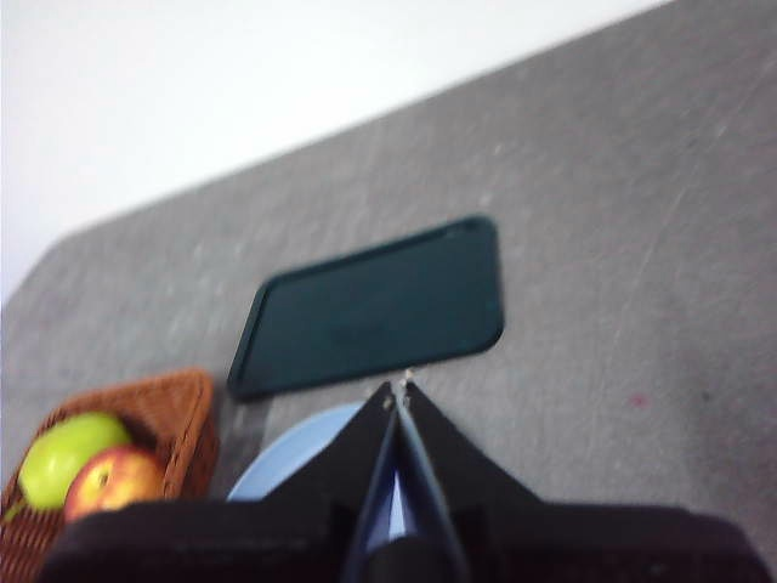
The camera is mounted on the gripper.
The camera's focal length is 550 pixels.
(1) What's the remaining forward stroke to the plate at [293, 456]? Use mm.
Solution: About 234 mm.
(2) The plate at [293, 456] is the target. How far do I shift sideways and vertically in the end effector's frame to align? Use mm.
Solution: 79 mm left and 193 mm down.
